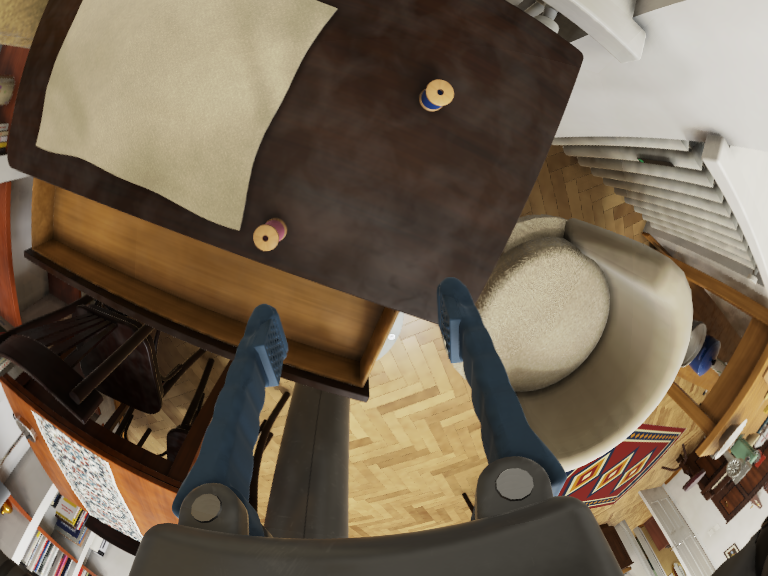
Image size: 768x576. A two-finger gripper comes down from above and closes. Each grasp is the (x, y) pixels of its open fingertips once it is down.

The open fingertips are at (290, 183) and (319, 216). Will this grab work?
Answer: No

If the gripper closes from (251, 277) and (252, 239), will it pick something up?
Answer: No

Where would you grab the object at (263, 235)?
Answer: [[259, 215], [287, 248]]

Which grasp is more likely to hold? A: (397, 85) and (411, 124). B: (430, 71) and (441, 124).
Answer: B

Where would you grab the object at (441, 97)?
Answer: [[417, 81], [448, 114]]

